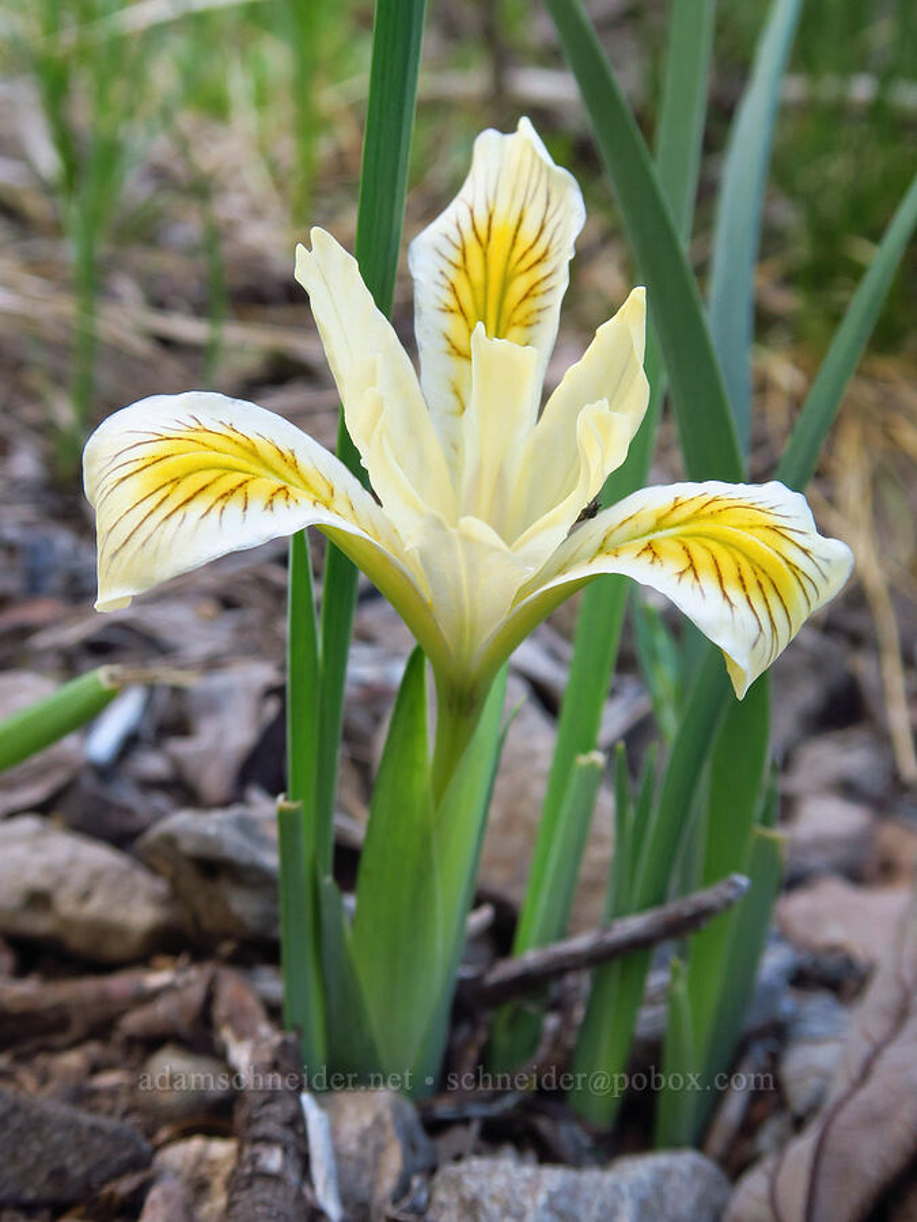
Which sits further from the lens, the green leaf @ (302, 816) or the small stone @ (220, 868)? the small stone
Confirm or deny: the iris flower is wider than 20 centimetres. no
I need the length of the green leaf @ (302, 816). 5.5 centimetres
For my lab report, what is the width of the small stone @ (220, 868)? 2.0 centimetres
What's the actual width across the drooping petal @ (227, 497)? 1.5 centimetres
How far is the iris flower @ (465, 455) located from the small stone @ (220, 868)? 6.6 centimetres
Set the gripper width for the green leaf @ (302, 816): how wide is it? 0.4 centimetres
